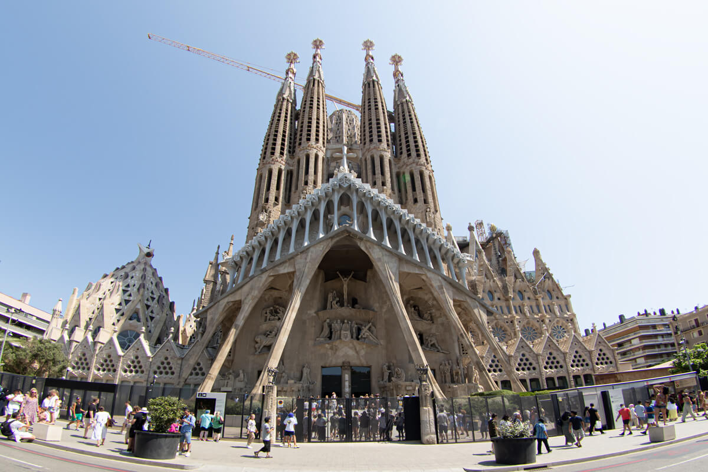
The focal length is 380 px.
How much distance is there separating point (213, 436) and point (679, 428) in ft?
64.4

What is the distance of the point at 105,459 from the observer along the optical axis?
10195mm

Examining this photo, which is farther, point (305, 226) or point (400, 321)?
point (305, 226)

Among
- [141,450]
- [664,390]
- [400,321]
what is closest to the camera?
[141,450]

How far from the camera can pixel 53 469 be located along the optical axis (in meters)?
8.05

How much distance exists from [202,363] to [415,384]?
17.5 m

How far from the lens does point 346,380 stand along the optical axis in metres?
28.6

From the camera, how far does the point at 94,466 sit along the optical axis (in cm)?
882

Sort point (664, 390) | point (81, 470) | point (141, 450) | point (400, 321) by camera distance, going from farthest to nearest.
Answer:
1. point (400, 321)
2. point (664, 390)
3. point (141, 450)
4. point (81, 470)

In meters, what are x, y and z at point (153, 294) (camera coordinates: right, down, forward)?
(-20.78, 6.01, 39.00)

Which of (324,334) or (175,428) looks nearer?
(175,428)

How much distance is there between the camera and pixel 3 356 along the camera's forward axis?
3055cm

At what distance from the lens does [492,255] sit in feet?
195

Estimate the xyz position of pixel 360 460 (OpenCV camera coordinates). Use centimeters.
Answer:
(19, 692, 1162)

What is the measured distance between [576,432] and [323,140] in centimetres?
4152

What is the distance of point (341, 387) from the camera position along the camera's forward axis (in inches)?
1128

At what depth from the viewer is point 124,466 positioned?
9.17 metres

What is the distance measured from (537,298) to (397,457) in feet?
135

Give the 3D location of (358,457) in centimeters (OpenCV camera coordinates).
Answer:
(14, 718, 1222)

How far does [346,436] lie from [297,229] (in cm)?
1833

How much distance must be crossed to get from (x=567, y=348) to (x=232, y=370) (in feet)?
98.7

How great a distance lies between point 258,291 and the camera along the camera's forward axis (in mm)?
28641

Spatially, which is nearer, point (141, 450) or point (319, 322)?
point (141, 450)
